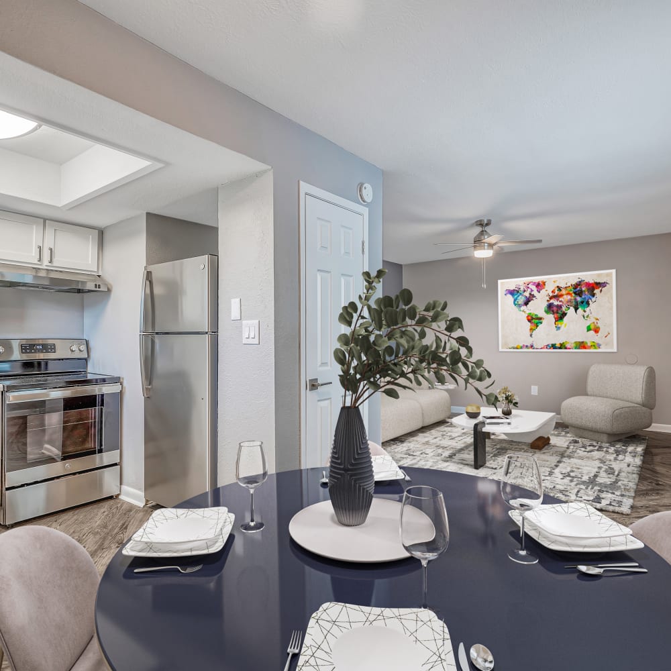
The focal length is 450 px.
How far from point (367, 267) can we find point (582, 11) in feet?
5.96

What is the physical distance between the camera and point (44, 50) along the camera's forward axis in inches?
62.4

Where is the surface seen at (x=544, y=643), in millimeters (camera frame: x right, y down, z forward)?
(317, 467, 681)

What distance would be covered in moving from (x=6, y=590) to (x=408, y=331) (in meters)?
1.00

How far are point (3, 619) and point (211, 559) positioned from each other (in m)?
0.41

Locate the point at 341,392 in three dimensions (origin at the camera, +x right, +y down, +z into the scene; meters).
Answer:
(0.04, 0.37, 2.91)

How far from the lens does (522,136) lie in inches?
111

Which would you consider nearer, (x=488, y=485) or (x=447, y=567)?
(x=447, y=567)

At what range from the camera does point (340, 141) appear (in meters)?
2.85

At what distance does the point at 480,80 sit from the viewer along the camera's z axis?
220 cm

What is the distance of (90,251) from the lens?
12.2 feet

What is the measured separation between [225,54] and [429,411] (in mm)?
4679

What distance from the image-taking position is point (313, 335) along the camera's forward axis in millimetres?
2707

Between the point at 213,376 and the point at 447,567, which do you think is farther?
the point at 213,376

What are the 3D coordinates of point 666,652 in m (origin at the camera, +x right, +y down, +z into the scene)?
(0.49, 0.47, 0.66)

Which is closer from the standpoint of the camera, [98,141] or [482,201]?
[98,141]

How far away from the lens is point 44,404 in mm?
3084

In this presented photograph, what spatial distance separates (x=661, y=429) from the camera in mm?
5555

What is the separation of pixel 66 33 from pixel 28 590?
181 centimetres

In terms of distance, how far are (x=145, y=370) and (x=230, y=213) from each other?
135 centimetres

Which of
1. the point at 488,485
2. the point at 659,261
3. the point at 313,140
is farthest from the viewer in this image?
the point at 659,261

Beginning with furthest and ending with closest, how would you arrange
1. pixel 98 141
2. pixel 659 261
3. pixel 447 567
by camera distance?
pixel 659 261, pixel 98 141, pixel 447 567

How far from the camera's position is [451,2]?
66.7 inches
